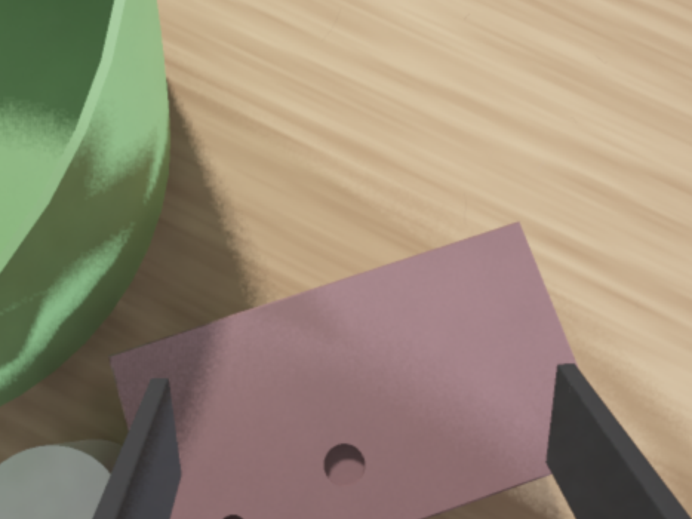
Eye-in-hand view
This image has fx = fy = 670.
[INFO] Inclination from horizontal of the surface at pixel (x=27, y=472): 0 degrees
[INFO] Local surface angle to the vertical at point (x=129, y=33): 3 degrees
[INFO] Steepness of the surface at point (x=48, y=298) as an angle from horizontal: 84 degrees
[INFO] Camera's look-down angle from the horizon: 77 degrees
